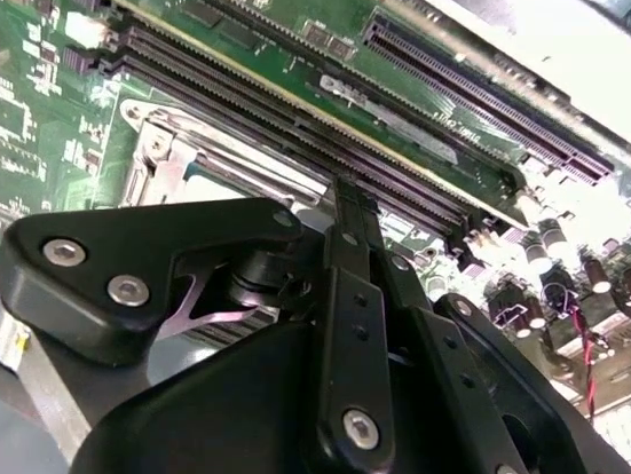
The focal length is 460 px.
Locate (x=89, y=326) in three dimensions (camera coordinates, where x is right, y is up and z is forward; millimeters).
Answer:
(-33, -13, 66)

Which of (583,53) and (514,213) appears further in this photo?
(514,213)

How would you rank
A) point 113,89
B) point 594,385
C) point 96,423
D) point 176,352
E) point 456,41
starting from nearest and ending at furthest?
1. point 96,423
2. point 456,41
3. point 113,89
4. point 594,385
5. point 176,352

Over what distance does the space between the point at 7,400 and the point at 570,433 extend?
10.4 cm

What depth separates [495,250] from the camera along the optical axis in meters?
0.158

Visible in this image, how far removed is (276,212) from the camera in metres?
0.115

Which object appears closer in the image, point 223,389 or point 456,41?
point 223,389

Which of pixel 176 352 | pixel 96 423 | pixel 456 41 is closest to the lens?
pixel 96 423

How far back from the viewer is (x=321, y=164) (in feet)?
0.530

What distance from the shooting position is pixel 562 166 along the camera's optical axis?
143 millimetres

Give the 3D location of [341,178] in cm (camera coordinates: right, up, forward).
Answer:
(0.9, 2.0, 15.6)

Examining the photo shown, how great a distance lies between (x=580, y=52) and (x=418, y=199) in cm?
9.9

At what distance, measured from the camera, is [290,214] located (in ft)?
0.391

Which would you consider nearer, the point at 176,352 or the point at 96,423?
the point at 96,423

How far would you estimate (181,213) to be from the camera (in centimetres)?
9.5

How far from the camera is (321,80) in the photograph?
12.8cm

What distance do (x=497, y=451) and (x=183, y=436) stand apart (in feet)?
0.152

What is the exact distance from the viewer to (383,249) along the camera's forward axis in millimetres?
128

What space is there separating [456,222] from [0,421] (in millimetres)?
202

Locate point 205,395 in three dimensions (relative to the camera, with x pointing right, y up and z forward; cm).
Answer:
(-1.6, -2.2, 6.4)

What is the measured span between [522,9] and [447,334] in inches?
2.35

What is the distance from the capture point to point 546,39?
67mm

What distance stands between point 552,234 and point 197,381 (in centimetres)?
14.9
